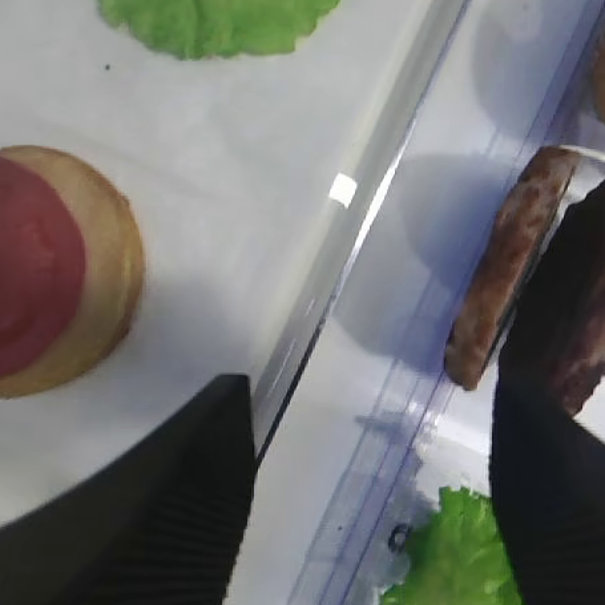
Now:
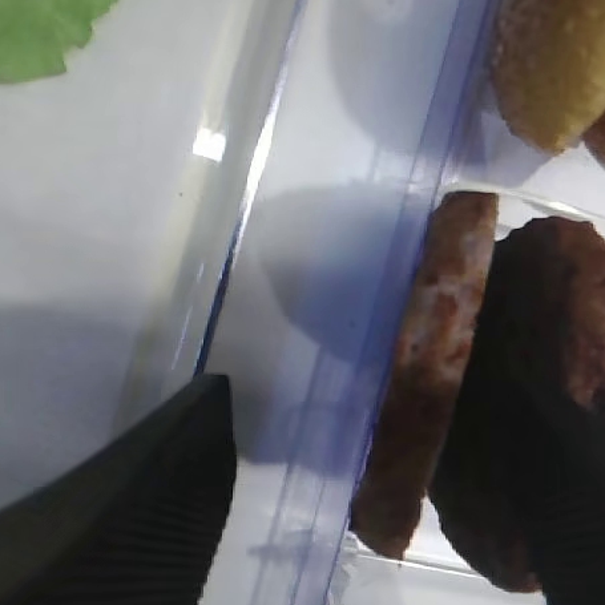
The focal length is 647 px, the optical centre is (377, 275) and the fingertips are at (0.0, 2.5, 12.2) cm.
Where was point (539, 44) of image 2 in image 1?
out of view
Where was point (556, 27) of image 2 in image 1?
out of view
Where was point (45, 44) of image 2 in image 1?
[285, 30]
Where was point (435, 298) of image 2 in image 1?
[526, 189]
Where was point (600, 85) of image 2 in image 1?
out of view
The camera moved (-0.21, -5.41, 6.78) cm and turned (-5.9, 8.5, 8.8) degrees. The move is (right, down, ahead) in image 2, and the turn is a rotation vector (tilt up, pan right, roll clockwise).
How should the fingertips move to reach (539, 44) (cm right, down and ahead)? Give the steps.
Same point in image 1: out of view, so can't triangulate
Depth: about 14.8 cm
Right of the camera = (x - centre x) * depth / focal length = (539 - 377) * 14.8 / 647 = 3.7 cm
Down from the camera = (y - centre y) * depth / focal length = (44 - 275) * 14.8 / 647 = -5.3 cm
Offset = (right, down, depth) - fingertips = (3.7, -5.3, 14.8) - (0.0, 2.5, 12.2) = (3.7, -7.8, 2.6) cm
Between the fingers? no
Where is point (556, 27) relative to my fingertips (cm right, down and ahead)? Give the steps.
Same point in image 1: out of view, so can't triangulate
Depth: about 14.1 cm
Right of the camera = (x - centre x) * depth / focal length = (556 - 377) * 14.1 / 647 = 3.9 cm
Down from the camera = (y - centre y) * depth / focal length = (27 - 275) * 14.1 / 647 = -5.4 cm
Offset = (right, down, depth) - fingertips = (3.9, -5.4, 14.1) - (0.0, 2.5, 12.2) = (3.9, -7.9, 1.9) cm
Between the fingers? no
